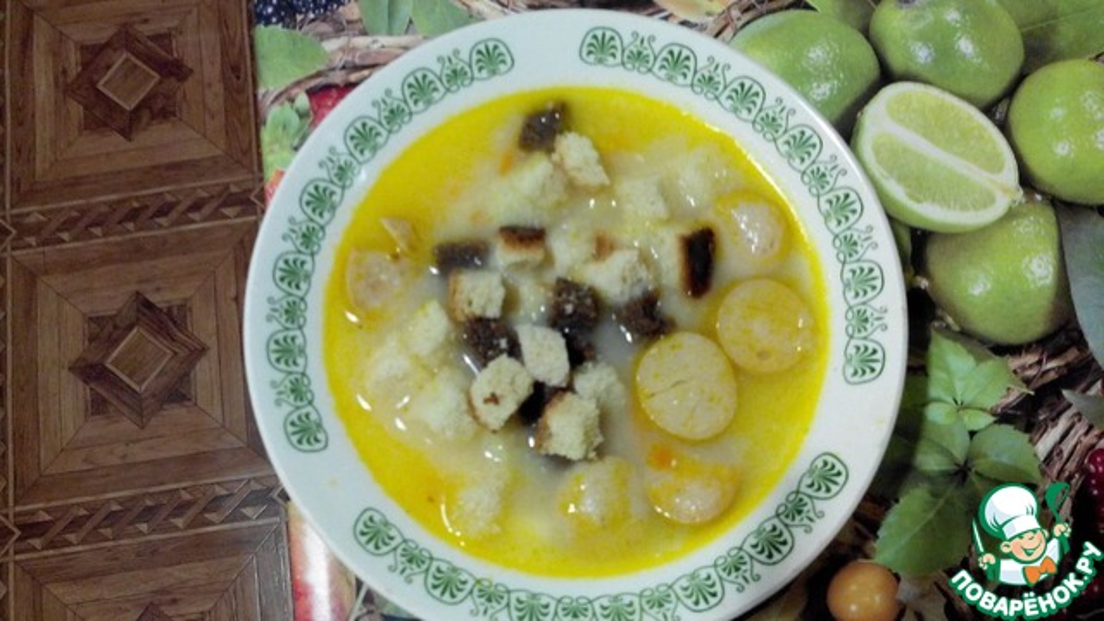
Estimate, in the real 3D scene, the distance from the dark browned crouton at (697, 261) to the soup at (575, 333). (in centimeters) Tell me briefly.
That's roughly 4.8 cm.
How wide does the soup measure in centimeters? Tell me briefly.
It measures about 16.9 cm.
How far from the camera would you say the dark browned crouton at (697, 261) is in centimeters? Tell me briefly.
Looks like 52.0 cm.
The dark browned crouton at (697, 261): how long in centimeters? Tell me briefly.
My estimate is 2.3 cm.
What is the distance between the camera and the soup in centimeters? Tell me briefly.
Maybe 51.9 cm.
